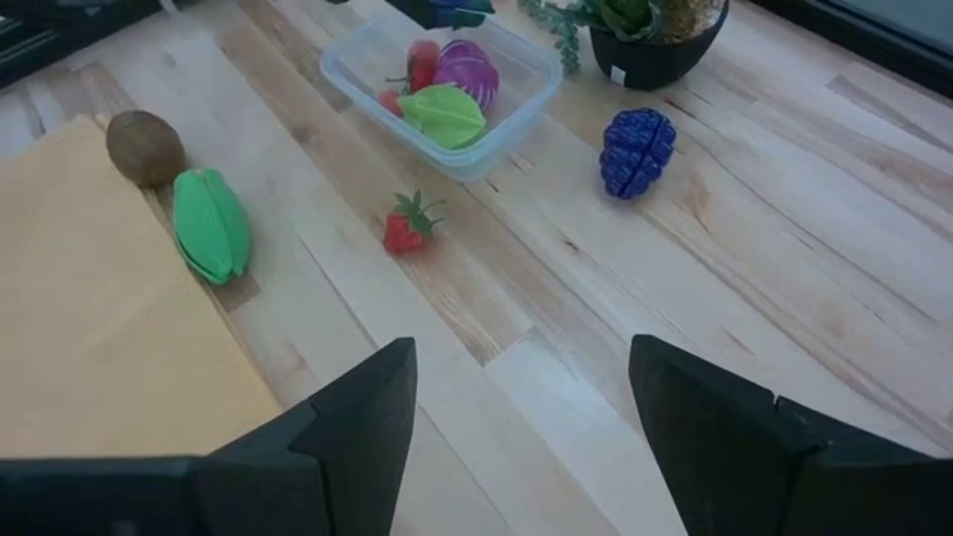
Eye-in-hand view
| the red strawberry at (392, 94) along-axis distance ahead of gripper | 33 centimetres |
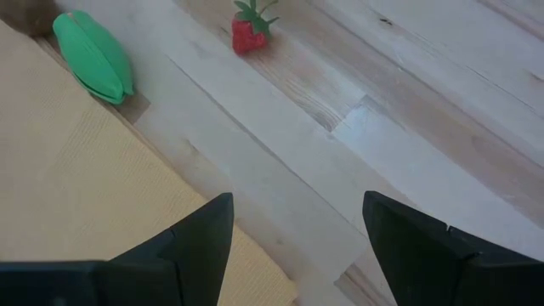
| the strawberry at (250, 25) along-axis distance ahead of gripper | 15 centimetres |
